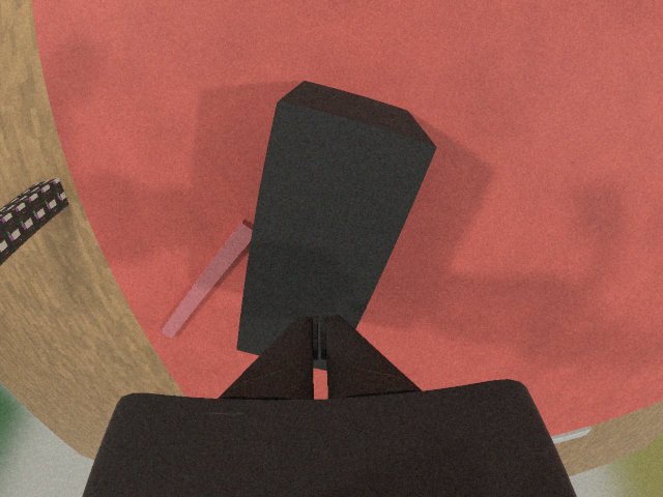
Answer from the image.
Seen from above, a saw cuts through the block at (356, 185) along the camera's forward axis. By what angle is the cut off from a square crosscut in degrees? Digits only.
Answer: 75
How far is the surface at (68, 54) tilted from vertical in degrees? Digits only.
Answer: 90
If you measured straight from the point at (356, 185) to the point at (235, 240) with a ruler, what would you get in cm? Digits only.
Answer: 13
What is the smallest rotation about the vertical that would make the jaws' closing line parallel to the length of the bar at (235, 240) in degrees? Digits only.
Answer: 48
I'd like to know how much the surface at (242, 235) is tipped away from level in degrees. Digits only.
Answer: 0
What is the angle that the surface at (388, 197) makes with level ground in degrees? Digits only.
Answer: 0
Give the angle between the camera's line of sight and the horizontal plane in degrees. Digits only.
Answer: 56
